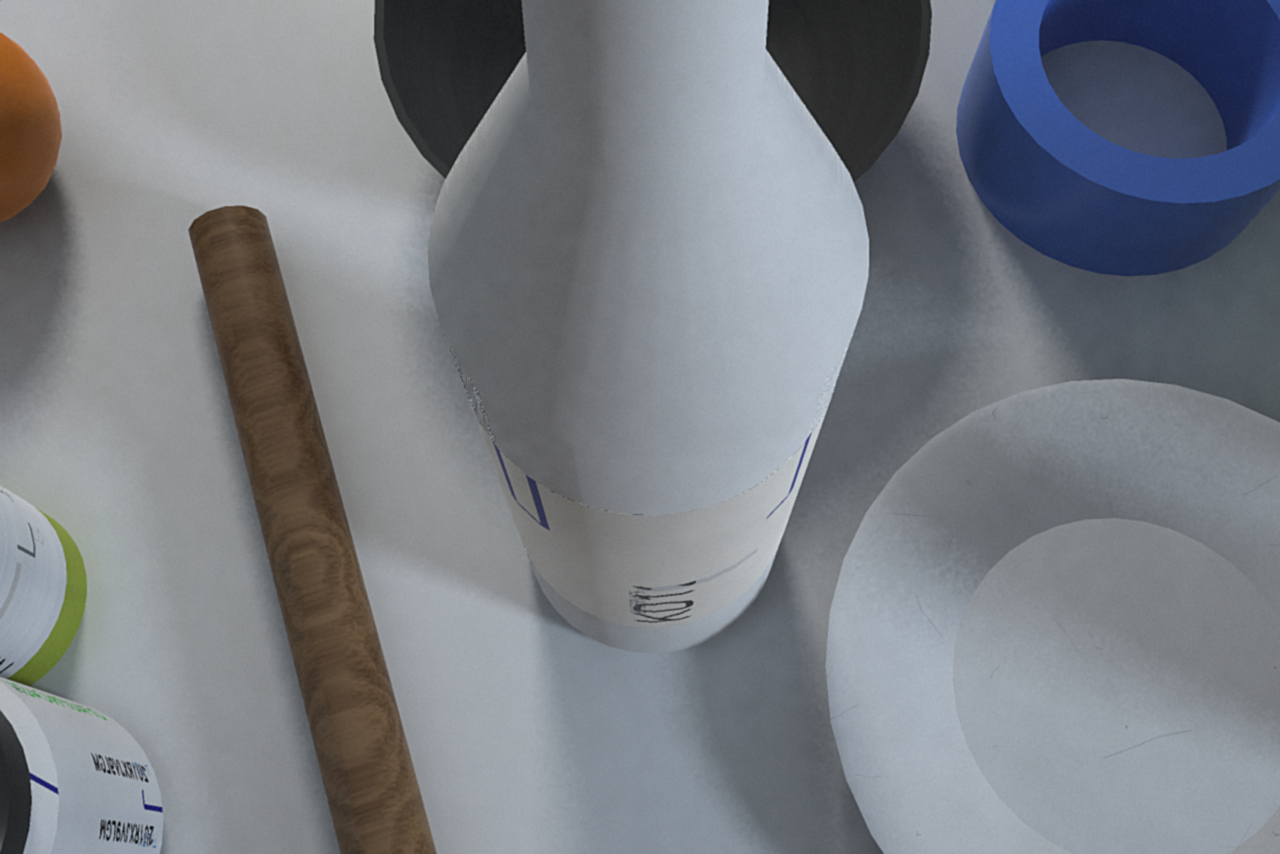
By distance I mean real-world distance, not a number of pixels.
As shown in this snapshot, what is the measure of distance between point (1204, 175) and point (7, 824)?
1.170 ft

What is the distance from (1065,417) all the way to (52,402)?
31.4cm

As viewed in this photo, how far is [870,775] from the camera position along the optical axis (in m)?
0.359

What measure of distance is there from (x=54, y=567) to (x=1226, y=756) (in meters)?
0.338

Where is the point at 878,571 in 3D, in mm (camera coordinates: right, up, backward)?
(69, -42, -380)

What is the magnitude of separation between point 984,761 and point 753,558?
11.0cm

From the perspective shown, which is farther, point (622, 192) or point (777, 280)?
point (777, 280)

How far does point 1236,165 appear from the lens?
1.272 feet

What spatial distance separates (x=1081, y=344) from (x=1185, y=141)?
8.6 centimetres

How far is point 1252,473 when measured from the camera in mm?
391

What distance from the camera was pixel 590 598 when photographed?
333mm

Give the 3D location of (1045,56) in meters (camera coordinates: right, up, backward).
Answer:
(0.141, 0.128, -0.458)

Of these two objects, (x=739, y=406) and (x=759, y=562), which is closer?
(x=739, y=406)

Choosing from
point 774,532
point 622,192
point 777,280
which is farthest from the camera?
point 774,532

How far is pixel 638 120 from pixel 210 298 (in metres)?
0.277

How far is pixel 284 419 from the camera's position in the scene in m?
0.389

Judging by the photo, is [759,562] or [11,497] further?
[11,497]

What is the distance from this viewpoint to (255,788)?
0.378 metres

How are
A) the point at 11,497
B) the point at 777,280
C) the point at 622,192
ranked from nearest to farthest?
1. the point at 622,192
2. the point at 777,280
3. the point at 11,497

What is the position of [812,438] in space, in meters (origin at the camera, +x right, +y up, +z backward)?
(0.034, -0.002, -0.262)

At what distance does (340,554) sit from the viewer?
1.244 ft

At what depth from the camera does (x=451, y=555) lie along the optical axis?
40.0cm

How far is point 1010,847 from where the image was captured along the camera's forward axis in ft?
1.191
